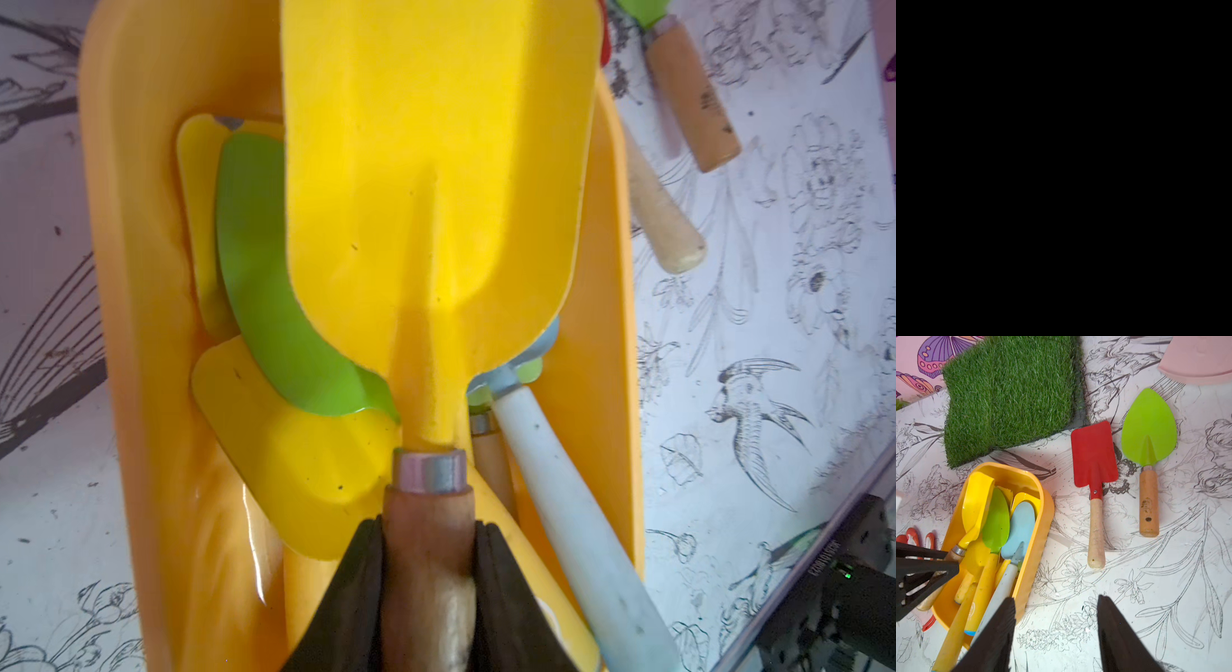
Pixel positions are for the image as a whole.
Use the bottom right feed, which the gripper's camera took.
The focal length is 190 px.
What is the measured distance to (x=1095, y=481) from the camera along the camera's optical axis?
0.934 ft

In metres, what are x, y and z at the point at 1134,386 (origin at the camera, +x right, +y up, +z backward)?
(0.112, 0.175, -0.303)

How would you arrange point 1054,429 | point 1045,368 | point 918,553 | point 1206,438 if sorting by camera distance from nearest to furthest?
point 918,553 < point 1206,438 < point 1054,429 < point 1045,368

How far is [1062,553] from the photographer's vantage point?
297 mm

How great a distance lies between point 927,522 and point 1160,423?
20.06 inches

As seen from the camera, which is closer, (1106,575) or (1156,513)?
(1156,513)

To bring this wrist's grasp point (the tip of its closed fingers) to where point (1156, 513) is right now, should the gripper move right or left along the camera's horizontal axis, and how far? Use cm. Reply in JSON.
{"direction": "right", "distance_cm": 11.3}

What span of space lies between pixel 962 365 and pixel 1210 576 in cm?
58.2

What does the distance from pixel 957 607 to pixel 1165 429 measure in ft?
1.343

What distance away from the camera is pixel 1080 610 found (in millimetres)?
272

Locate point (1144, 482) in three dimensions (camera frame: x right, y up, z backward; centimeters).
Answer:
(10.4, 2.6, -25.0)

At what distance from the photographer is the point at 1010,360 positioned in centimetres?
37.9

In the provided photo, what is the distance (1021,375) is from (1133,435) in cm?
25.1

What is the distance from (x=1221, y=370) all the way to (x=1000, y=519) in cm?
37.2

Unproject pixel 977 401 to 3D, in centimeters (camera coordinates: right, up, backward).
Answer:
(-19.0, 20.9, -40.1)

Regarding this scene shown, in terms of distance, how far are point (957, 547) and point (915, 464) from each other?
1.315 ft

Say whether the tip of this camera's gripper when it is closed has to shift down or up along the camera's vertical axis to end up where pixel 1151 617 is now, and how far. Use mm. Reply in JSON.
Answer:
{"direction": "down", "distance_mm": 81}

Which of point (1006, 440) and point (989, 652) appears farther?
point (1006, 440)

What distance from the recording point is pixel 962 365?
419 millimetres

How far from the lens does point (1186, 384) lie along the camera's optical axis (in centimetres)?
27.4

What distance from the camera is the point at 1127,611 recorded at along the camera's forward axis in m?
0.250

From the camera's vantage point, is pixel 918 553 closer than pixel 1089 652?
Yes

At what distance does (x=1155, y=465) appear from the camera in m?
0.270

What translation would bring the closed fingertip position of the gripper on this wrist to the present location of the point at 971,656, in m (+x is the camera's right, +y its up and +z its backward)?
(-0.027, 0.003, 0.035)

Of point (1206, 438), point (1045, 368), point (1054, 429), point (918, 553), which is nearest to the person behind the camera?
point (918, 553)

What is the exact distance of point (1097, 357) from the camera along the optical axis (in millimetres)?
339

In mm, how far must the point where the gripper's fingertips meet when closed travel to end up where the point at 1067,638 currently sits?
217
